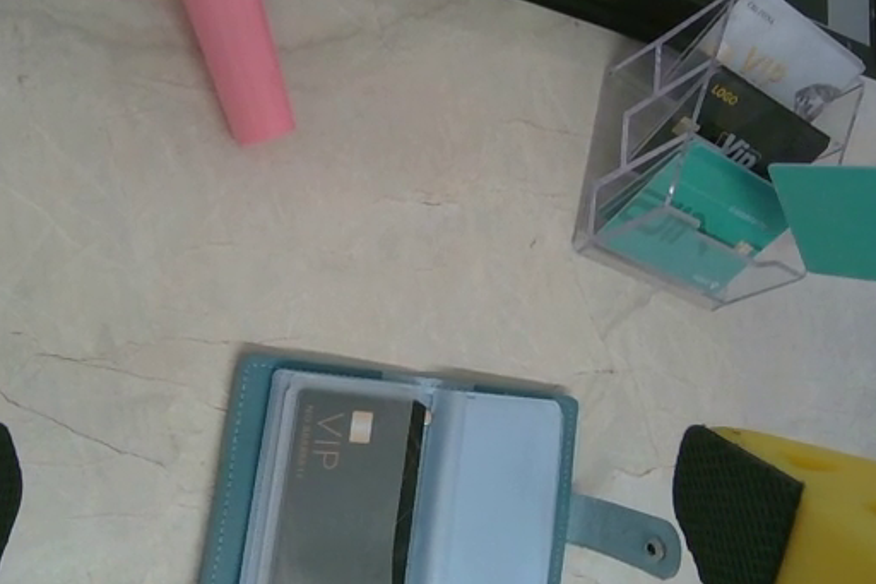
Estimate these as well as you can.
To list the dark card at pixel (353, 473) after the teal credit card at pixel (839, 208) when naming things across the image from one edge to the other, which edge, right or left, do you begin at?
=> Right.
If the photo is rotated 180 degrees, on which side of the dark card at pixel (353, 473) does the teal credit card at pixel (839, 208) appear, right or left?
=> Left.
If a horizontal line swept down the image from its top edge, which would it touch first, the teal credit card at pixel (839, 208) or the dark card at pixel (353, 473)?
=> The teal credit card.
